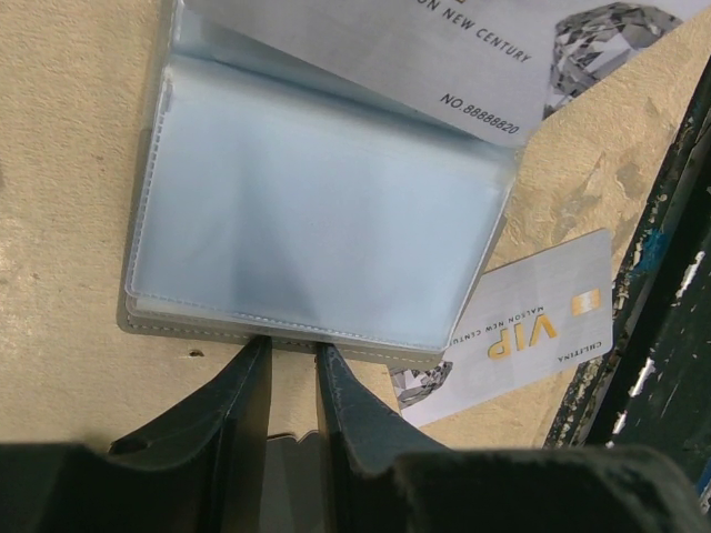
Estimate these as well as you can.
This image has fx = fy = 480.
What's the distance from my viewpoint to the spot at pixel (471, 322)? [centimeters] A rough figure will do.
around 17 centimeters
From the camera, how far is the spot at pixel (261, 299)? [centimeters] A rough figure will do.
around 13 centimeters
What depth would a depth sensor at the camera report for the spot at pixel (246, 168)? [centimeters] A rough figure will do.
around 11 centimeters
Depth reading at the spot at pixel (390, 195)? [centimeters] A rough figure will do.
around 13 centimeters
